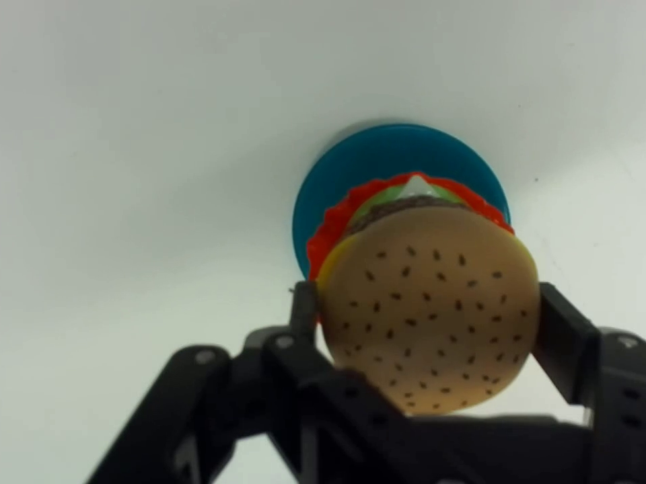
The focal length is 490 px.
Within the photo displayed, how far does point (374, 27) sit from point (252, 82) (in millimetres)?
61

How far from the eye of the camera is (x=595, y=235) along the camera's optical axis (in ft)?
0.717

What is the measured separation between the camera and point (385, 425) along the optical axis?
3.39 inches

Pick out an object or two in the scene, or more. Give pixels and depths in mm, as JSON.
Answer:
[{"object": "round teal plate", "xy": [379, 150], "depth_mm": 220}, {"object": "burger toy", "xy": [432, 310], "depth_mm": 136}]

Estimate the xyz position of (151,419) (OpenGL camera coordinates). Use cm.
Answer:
(-3.3, -3.4, -9.4)

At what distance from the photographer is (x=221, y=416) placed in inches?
4.43

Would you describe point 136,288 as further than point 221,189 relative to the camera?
Yes

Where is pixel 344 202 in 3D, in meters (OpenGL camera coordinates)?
(0.008, 0.014, -0.180)

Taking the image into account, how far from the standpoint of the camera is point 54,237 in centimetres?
27.1

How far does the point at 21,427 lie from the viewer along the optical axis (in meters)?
0.304

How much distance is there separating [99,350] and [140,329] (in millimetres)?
31

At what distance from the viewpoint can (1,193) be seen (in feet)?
0.891

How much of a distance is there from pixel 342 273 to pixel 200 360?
5.0cm

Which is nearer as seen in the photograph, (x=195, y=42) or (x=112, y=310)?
(x=195, y=42)

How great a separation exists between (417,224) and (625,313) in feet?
0.473

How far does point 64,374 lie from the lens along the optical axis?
0.289 m

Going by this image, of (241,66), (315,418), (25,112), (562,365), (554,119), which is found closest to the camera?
(315,418)

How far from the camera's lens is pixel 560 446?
89 millimetres
